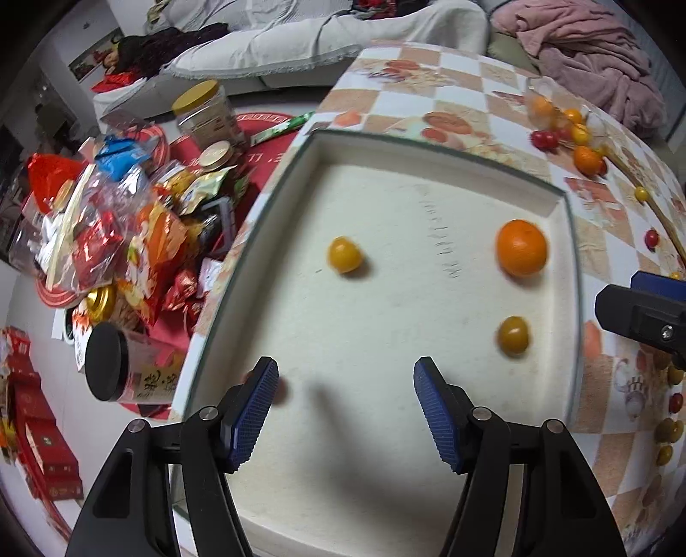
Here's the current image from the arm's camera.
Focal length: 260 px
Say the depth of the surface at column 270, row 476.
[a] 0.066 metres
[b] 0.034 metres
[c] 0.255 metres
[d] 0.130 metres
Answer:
[d]
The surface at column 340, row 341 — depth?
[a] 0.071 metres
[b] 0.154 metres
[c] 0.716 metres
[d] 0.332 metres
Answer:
[b]
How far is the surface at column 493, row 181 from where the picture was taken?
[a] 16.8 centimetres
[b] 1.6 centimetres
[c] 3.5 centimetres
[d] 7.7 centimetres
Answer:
[a]
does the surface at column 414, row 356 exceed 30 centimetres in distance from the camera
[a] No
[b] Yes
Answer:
[a]
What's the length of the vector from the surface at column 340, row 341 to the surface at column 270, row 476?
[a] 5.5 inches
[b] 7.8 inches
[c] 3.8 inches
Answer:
[c]
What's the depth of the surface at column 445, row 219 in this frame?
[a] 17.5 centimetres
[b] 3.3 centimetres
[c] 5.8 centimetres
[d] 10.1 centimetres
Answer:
[a]
